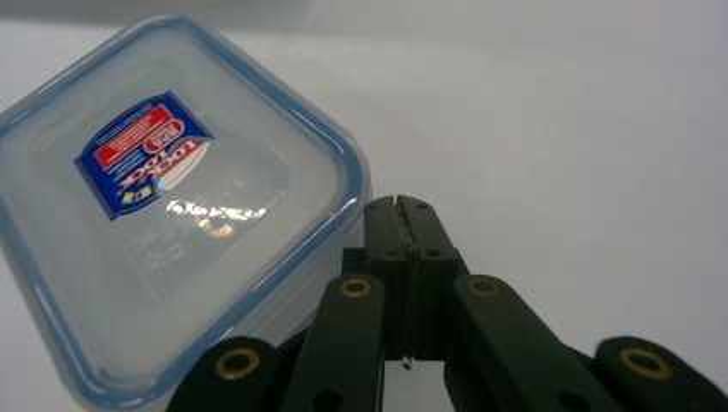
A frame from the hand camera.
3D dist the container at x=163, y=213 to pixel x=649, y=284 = 8 inches
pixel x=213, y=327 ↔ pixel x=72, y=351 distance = 2 inches
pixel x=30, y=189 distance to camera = 7 inches
